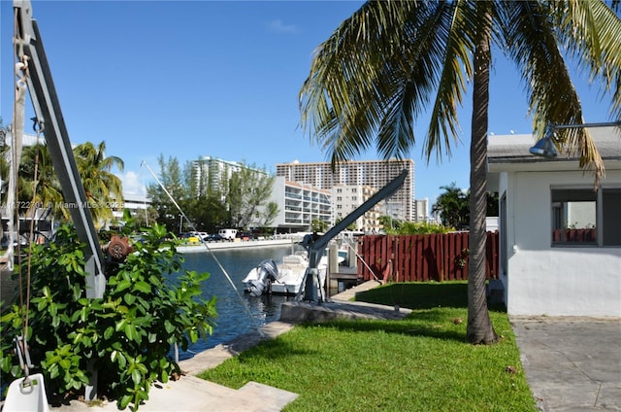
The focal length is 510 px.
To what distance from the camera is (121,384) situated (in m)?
4.92

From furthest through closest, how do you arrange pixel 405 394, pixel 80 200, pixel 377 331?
1. pixel 377 331
2. pixel 405 394
3. pixel 80 200

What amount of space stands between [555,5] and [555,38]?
0.64 metres

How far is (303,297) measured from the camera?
39.0ft

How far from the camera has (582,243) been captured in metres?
9.91

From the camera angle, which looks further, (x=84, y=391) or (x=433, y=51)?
(x=433, y=51)

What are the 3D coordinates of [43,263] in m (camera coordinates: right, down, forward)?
(-2.66, 0.57, 5.10)

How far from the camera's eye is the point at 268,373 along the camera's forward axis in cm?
634

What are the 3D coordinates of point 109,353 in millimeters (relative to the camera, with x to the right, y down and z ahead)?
(-1883, 1375, 4789)

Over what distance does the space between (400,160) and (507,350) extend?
12.7ft

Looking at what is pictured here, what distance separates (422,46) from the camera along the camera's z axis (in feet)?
25.1

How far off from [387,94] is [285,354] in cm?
427

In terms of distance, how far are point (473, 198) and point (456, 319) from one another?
2.82 metres

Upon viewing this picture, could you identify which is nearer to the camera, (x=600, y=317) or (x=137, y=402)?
(x=137, y=402)

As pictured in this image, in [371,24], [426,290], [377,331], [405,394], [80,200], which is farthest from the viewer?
[426,290]

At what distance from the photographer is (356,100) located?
7.51 metres

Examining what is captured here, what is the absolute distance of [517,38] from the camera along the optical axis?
770cm

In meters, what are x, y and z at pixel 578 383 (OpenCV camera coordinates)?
(3.08, 2.03, 5.88)

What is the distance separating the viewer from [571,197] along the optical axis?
11336 mm

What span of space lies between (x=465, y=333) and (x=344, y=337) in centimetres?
191

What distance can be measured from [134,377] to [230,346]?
3.46 meters

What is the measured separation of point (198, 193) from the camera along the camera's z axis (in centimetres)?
7825

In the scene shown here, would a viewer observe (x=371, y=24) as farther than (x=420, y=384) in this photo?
Yes
